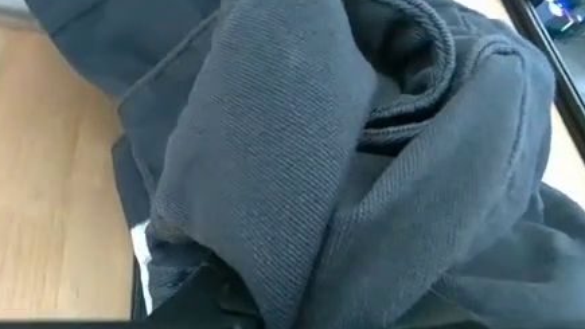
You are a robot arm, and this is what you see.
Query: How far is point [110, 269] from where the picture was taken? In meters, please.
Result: about 0.205 meters
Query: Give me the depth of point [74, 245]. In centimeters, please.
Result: about 20.1 centimeters
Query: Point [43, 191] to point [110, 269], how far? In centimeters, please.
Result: about 5.4 centimeters
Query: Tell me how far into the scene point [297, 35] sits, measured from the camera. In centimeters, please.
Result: about 8.3 centimeters
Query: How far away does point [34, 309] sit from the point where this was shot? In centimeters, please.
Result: about 17.8 centimeters
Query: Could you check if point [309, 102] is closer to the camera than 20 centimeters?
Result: yes
